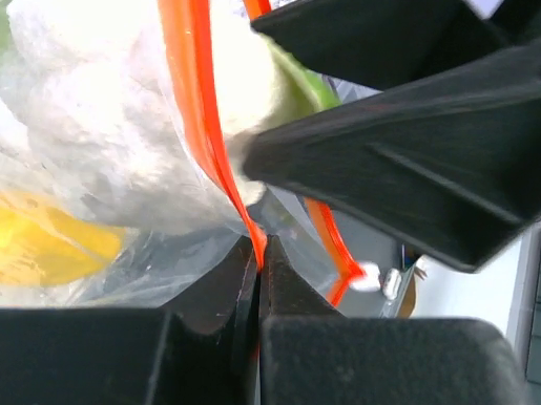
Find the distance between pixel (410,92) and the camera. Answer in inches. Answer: 4.0 inches
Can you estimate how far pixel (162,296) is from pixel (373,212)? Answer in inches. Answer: 11.6 inches
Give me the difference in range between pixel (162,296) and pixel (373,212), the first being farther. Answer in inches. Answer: 9.9 inches
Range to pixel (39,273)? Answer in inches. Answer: 11.6 inches
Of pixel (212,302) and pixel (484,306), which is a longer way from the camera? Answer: Pixel (484,306)
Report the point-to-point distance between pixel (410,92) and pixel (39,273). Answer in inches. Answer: 11.4 inches
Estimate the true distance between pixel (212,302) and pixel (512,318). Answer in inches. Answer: 103.9 inches
